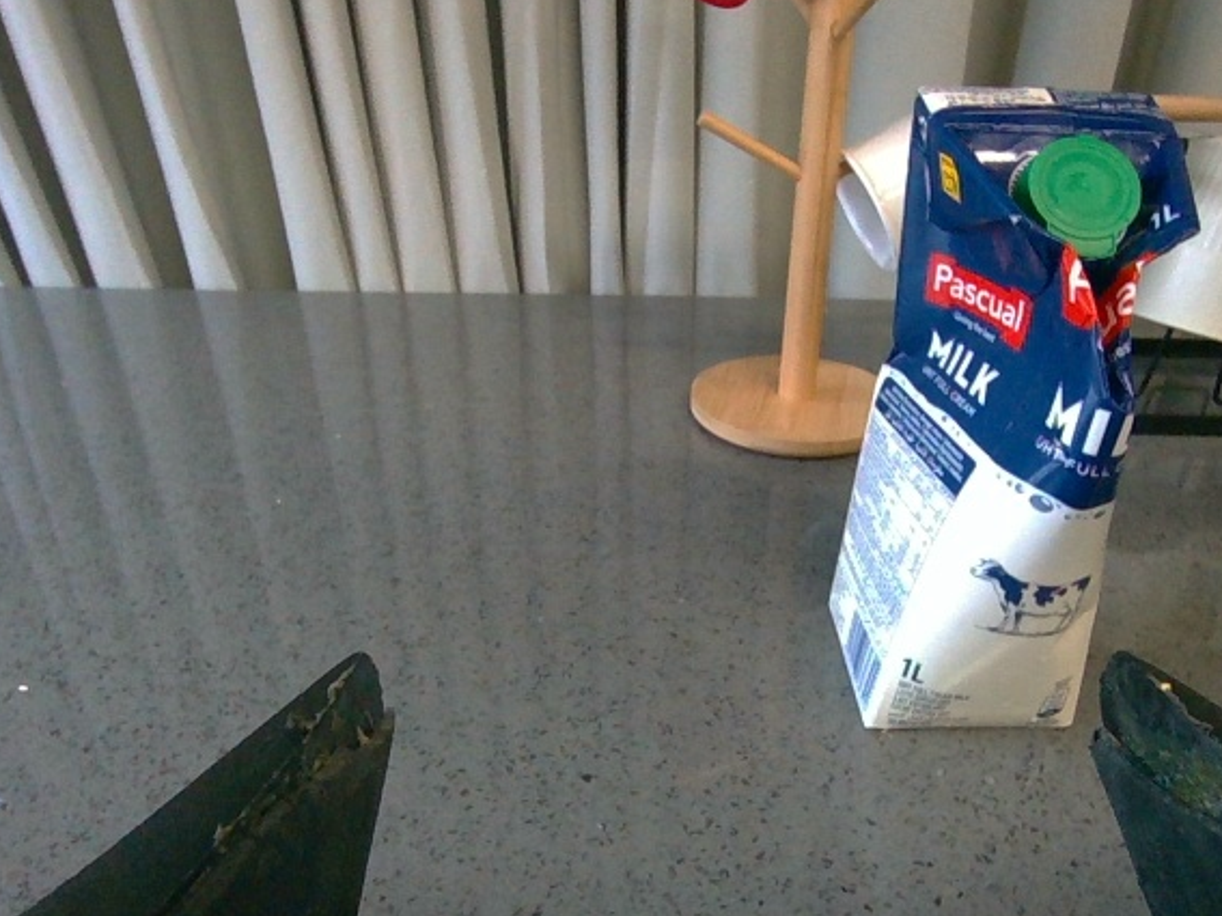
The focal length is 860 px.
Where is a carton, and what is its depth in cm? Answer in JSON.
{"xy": [1001, 419], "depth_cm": 24.2}
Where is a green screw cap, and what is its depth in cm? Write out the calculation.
Location: (1082, 190)
Edge pixels: (1035, 155), (1127, 223)
Size in pixels = sqrt((1127 - 1035)**2 + (223 - 155)**2) = 114 px
Real size ~ 2.9 cm
Depth = focal length * real size / size in pixels = 860 * 2.9 / 114 = 21.9 cm
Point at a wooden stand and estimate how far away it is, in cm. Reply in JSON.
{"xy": [794, 406], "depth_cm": 50.5}
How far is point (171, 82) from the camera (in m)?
0.634
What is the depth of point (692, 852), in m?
0.255
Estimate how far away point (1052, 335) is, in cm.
21.9
